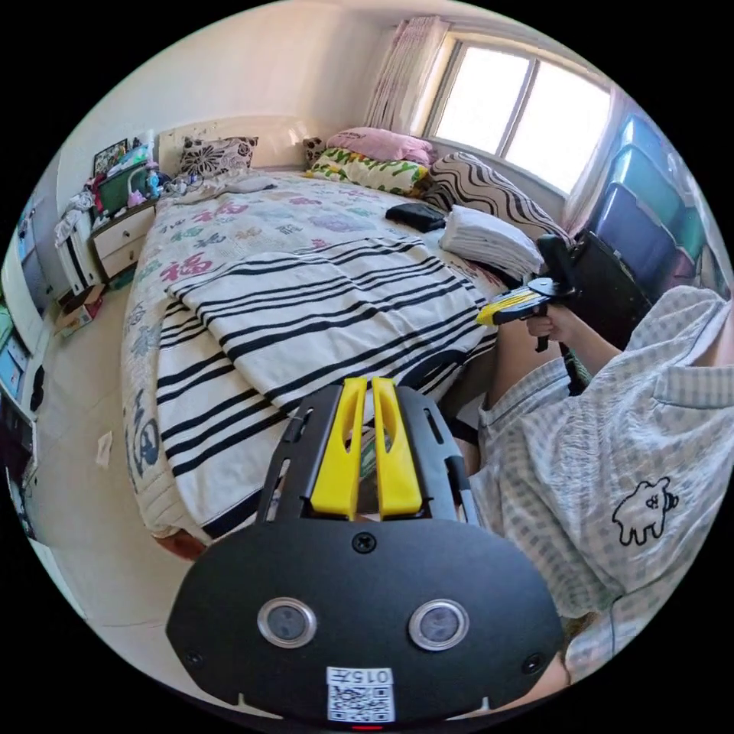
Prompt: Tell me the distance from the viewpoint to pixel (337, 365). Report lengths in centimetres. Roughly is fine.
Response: Around 24 centimetres.

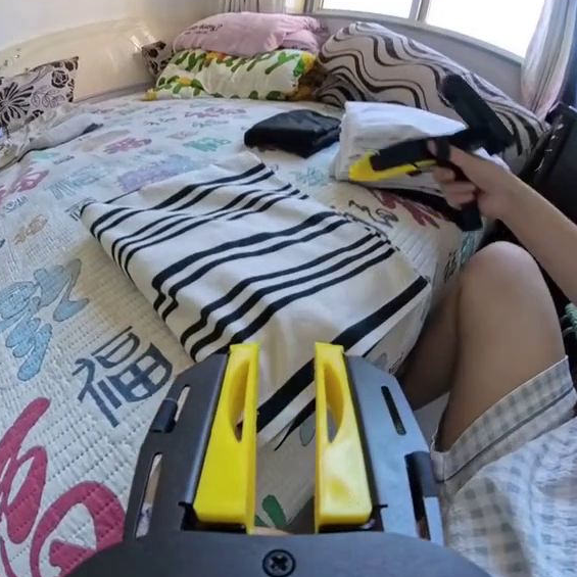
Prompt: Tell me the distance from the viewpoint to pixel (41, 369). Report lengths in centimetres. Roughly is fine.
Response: Around 22 centimetres.

